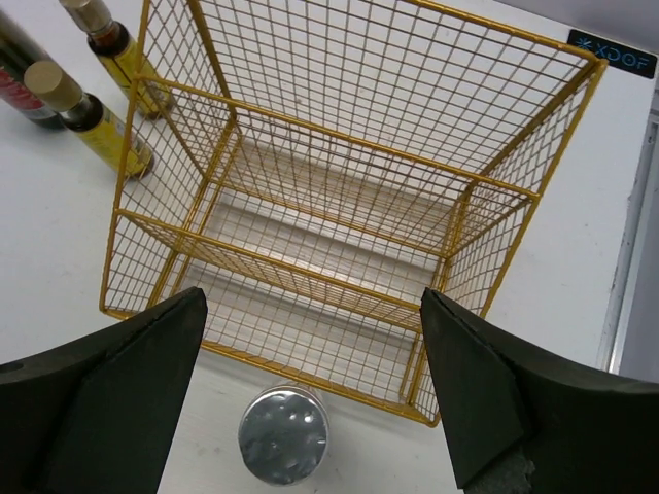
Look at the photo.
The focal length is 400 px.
Along where the gripper points, the separation between its tips and the tall bottle at (110, 41) is 0.279 m.
Projected onto the approach axis, the distance from the fingertips to the red label at (19, 97) comes to 0.280 m.
To be level with the small yellow-labelled bottle at (85, 115), the gripper must still advance 0.215 m.
Taken left-right from the claw, the red label at (19, 97) is located 0.298 m left.
